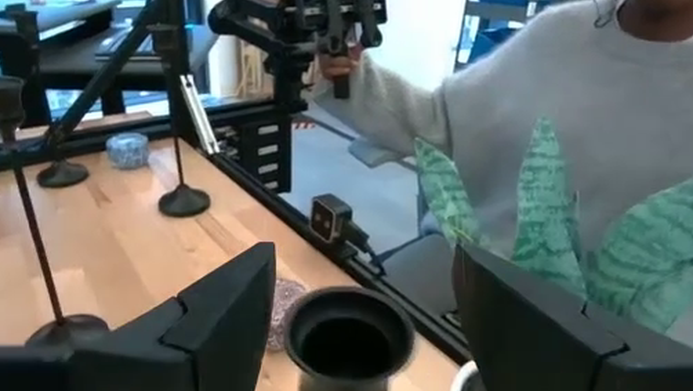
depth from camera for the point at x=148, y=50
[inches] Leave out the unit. 41.0
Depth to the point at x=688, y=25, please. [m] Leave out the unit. 0.571
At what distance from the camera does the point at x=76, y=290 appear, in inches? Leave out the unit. 17.5
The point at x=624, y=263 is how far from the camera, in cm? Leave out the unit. 24.5
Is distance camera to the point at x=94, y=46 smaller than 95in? Yep.
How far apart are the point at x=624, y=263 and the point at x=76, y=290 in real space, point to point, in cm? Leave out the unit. 47.3
